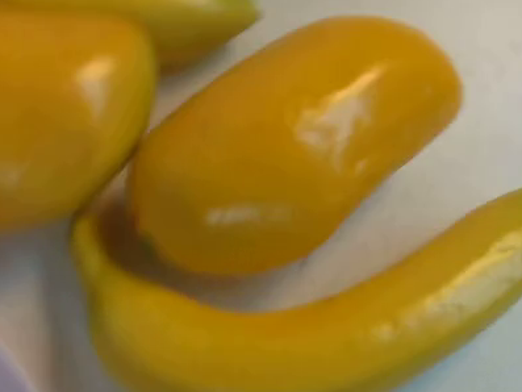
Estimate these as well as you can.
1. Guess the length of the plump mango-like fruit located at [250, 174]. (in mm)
Approximately 110 mm.
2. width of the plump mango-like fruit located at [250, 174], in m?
About 0.059 m, judging by the image.
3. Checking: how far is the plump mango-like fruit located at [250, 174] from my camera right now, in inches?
It's roughly 9.4 in from the lens.
